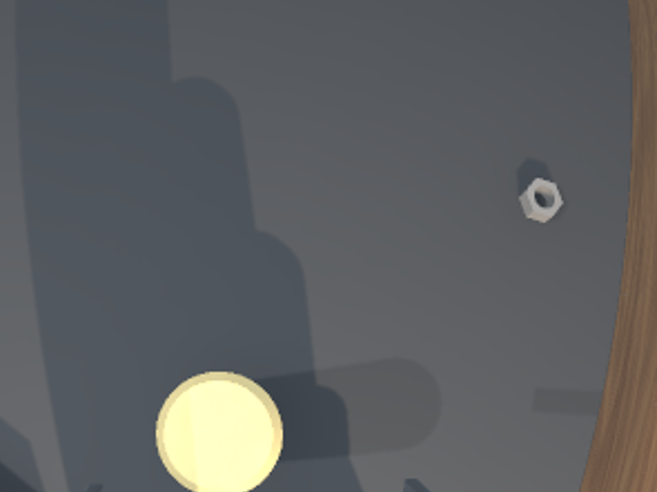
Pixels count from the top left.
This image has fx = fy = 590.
1. depth of the surface at (45, 119)
39.9 cm.
2. Can you tell how far the can near (219, 435) is from the camera?
22.6 cm.
3. Could you work out the distance between the can near (219, 435) and the nut near (546, 194)?
29.6 cm.
4. What's the camera's distance to the nut near (546, 194)?
40.9 cm.
